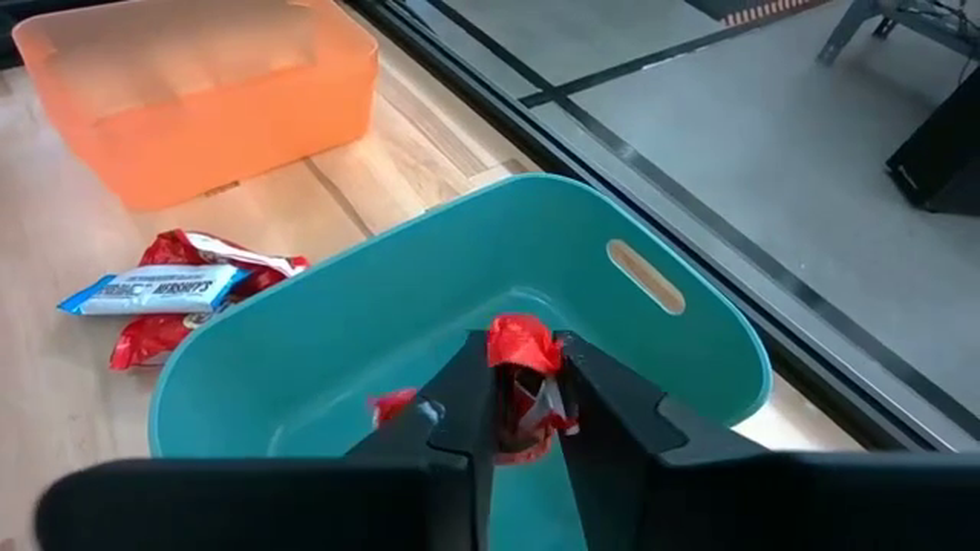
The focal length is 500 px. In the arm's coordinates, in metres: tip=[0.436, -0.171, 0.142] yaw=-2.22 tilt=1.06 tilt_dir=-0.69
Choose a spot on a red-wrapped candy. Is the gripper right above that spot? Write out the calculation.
Red-wrapped candy: at (522, 355)
Where the gripper would land: (536, 356)
Offset right in the picture ≈ -0.006 m
Offset up in the picture ≈ -0.007 m
Picture right, in the arm's axes = (cos(yaw), sin(yaw)) = (cos(-2.22), sin(-2.22)) = (-0.605, -0.797)
Picture up, in the arm's axes = (-sin(yaw), cos(yaw)) = (0.797, -0.605)
Move = offset right × picture right + offset up × picture up = -0.006 × (-0.605, -0.797) + (-0.007) × (0.797, -0.605) = (-0.002, 0.009) m
Target = tip + move = (0.436, -0.171) + (-0.002, 0.009) = (0.434, -0.162) m
Distance to move = √((-0.002)² + 0.009²) = 0.009 m
Lined up (within 0.02 m)? 0.009 < 0.02, so yes
